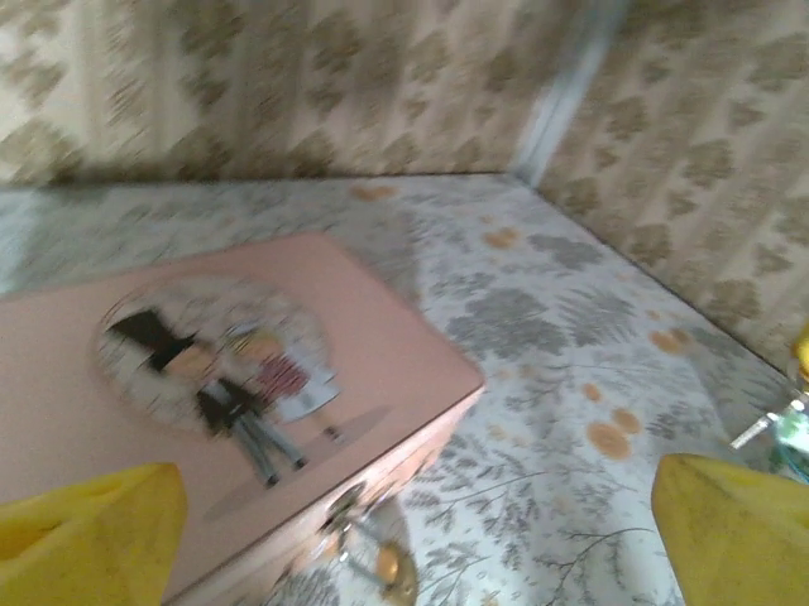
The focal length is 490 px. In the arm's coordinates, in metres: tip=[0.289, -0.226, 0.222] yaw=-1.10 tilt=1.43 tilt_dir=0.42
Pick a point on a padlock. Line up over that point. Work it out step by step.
Padlock: at (386, 567)
Where the gripper would land: below the image
Error right in the image ≈ 0.036 m
Error up in the image ≈ 0.078 m
Image right, in the arm's axes = (cos(yaw), sin(yaw)) = (cos(-1.10), sin(-1.10)) = (0.454, -0.891)
Image up, in the arm's axes = (-sin(yaw), cos(yaw)) = (0.891, 0.454)
Move = error right · image right + error up · image up = 0.036 · (0.454, -0.891) + 0.078 · (0.891, 0.454) = (0.086, 0.003) m
Goal = tip + move = (0.289, -0.226) + (0.086, 0.003) = (0.375, -0.223) m
Distance to move = √(0.086² + 0.003²) = 0.086 m
Already lined up (within 0.02 m)? 0.086 ≥ 0.02, so no
